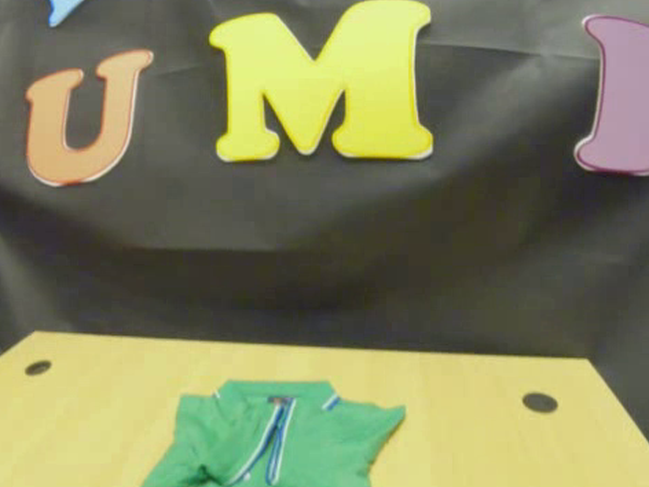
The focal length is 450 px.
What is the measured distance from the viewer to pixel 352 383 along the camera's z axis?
596mm

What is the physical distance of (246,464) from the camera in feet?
1.341

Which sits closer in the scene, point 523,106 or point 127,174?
point 523,106

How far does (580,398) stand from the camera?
1.736ft

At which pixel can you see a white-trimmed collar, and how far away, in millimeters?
[304, 392], 568 millimeters

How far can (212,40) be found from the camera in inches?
26.63

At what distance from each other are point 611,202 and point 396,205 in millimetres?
336

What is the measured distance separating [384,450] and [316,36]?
68.4cm

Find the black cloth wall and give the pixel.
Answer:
(425, 246)

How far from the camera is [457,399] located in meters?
0.544

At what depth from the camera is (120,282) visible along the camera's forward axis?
808mm

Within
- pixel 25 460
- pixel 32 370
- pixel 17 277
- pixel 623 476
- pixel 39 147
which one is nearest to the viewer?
pixel 623 476

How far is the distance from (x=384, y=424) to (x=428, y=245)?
0.324 meters

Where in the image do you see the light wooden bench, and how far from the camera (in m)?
(508,479), 0.384 m

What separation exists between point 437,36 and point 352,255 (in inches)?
16.75

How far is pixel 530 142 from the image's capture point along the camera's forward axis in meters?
0.582

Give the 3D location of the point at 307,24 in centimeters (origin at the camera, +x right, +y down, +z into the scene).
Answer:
(-3.2, -41.7, 63.7)

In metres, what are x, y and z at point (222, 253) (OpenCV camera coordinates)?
(-0.175, 0.015, 0.747)

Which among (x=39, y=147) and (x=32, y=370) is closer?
(x=32, y=370)

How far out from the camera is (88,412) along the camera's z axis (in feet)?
1.698
